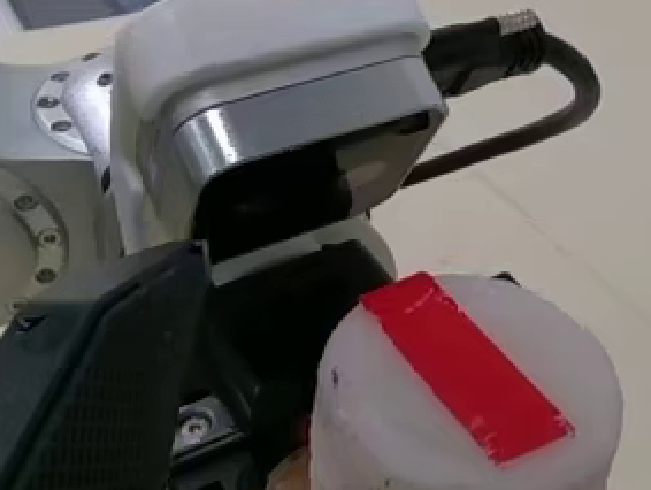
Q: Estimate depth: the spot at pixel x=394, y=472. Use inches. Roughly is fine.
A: About 4 in
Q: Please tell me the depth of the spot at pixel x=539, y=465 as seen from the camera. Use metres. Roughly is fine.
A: About 0.10 m
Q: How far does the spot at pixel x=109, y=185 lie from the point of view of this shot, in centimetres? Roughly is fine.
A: About 21 cm
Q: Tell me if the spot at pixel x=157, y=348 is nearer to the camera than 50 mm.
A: Nope
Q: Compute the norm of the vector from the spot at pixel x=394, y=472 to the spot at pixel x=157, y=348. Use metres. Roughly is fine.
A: About 0.03 m
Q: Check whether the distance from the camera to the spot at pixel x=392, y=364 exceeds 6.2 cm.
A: Yep
